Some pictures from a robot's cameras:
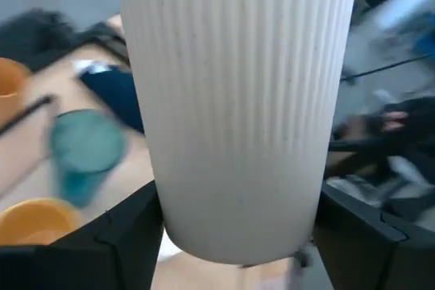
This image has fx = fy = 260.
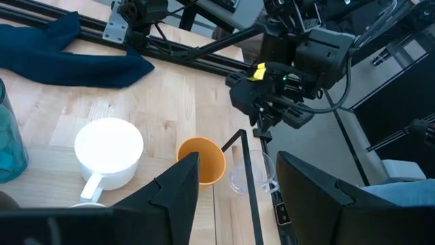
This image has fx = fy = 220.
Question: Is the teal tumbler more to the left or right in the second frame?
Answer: Left

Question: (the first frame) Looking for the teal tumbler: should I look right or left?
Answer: Left

